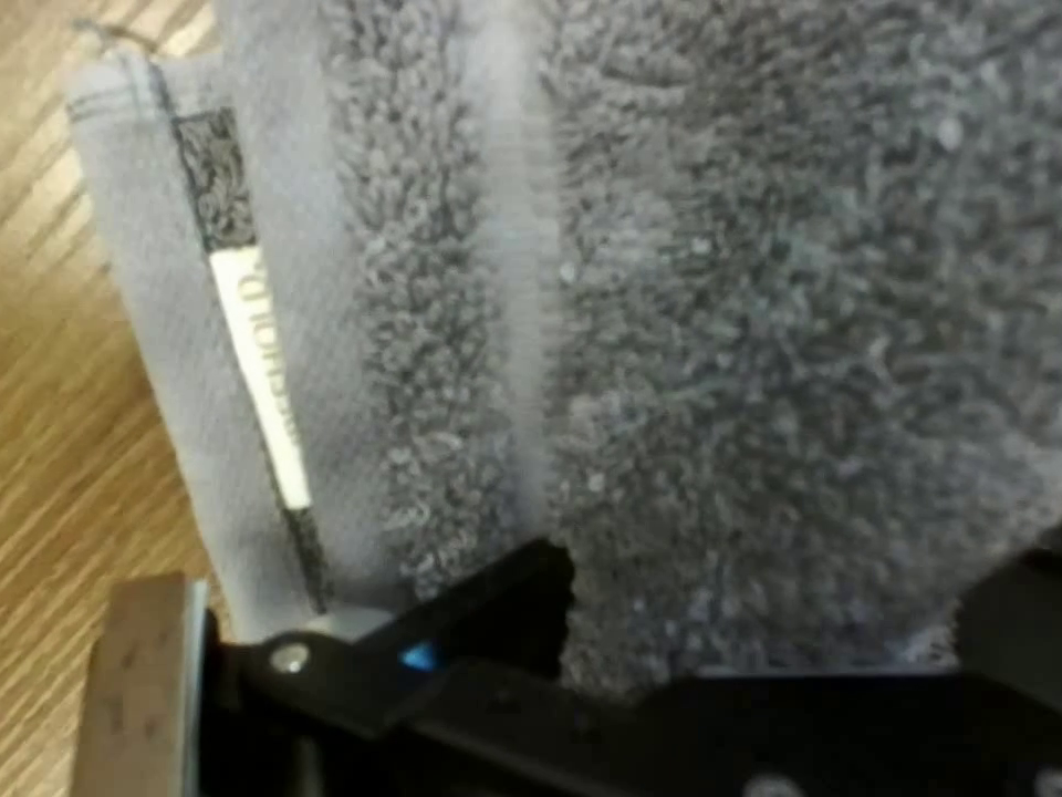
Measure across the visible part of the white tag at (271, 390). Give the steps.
Physical size ≈ 4.1 cm
Endpoints: (232, 249), (305, 508)
Size in the image = √((305 - 232)² + (508 - 249)²) = 269 px
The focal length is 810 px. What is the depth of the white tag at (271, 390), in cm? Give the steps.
Distance = focal length · physical size / size in the image = 810 · 4.1 / 269 = 12.3 cm
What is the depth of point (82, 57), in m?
0.113
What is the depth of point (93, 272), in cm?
12.1
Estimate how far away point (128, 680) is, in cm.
8.3
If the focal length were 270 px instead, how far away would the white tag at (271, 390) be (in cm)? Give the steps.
Distance = focal length · physical size / size in the image = 270 · 4.1 / 269 = 4.1 cm
